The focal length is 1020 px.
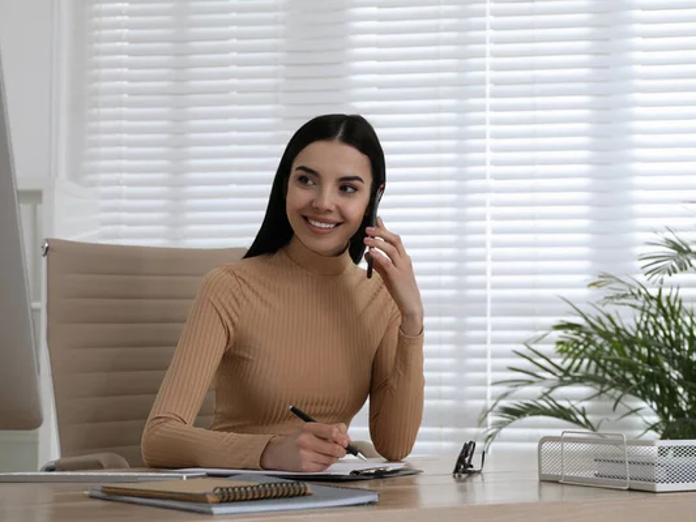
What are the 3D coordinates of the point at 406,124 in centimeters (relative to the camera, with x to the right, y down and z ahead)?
(21, -49, 363)

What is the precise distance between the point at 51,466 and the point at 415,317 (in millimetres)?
699

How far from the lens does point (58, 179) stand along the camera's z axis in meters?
2.98

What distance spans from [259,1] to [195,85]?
1.27 ft

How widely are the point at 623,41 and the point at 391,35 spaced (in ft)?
2.71

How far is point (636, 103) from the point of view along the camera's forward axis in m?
3.54

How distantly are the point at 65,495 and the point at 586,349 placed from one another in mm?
2295

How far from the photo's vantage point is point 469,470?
1.45 meters

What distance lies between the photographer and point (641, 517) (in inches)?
44.6

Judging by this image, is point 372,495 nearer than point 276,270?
Yes

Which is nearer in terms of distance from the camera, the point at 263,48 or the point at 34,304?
the point at 34,304

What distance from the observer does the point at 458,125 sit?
11.9 feet

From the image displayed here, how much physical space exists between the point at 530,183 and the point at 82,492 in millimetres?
2616

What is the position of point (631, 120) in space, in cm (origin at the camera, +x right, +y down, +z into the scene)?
(99, -49, 354)

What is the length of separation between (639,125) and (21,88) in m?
2.22

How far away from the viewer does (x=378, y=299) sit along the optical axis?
2.04 metres

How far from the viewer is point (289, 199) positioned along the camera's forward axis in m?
1.92

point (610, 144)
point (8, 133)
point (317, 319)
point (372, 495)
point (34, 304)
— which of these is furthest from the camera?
point (610, 144)

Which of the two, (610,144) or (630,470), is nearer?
(630,470)

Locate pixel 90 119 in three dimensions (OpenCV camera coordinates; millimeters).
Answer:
(-953, -525, 3773)

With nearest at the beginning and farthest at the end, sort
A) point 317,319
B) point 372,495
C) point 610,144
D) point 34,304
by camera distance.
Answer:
1. point 372,495
2. point 317,319
3. point 34,304
4. point 610,144

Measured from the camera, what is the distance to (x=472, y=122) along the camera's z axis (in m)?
3.61

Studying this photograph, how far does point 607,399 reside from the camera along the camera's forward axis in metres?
3.43
